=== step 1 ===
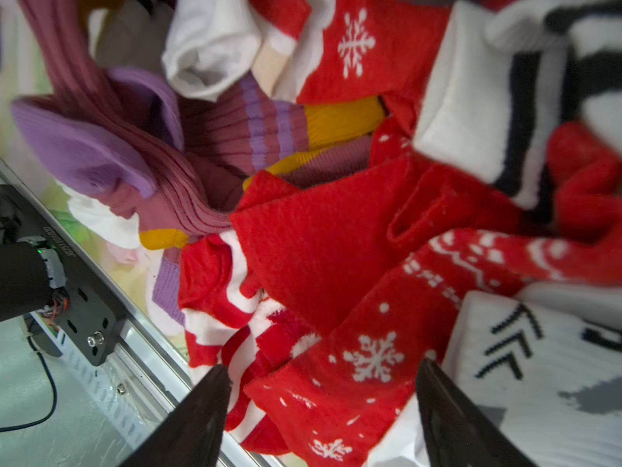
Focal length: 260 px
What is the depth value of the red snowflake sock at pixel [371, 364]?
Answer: Around 10.0 centimeters.
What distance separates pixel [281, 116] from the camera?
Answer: Around 15.2 centimeters.
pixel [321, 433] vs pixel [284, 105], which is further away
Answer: Pixel [284, 105].
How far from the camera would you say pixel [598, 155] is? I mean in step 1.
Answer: Around 6.0 centimeters.
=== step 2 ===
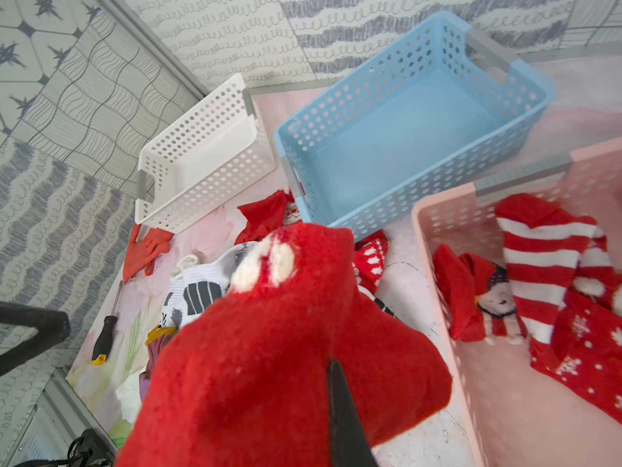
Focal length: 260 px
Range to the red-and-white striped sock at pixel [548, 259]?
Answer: Around 21.3 centimeters.
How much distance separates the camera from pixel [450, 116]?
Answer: Around 37.8 centimeters.
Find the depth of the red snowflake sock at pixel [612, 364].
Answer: Around 20.8 centimeters.
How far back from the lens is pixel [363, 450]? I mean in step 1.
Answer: Around 13.2 centimeters.
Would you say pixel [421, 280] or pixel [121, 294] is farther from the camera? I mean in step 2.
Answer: Pixel [121, 294].
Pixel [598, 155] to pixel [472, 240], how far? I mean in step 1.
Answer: Around 3.3 centimeters.
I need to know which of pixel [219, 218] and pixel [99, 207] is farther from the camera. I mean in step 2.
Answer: Pixel [99, 207].
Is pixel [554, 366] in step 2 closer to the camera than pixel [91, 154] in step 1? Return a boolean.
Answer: False
